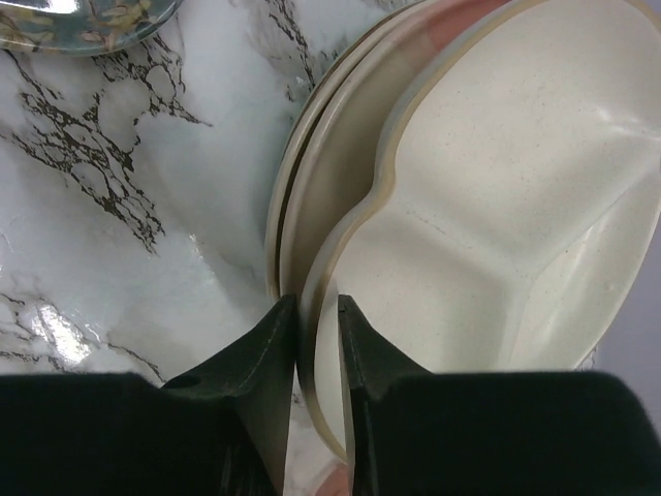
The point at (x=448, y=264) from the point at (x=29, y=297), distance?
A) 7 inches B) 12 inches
A)

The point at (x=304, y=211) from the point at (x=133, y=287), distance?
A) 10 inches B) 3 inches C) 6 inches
B)

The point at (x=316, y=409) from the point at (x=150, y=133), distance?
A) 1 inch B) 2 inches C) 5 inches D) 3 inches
C)

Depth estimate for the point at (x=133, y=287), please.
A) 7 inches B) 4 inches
A)

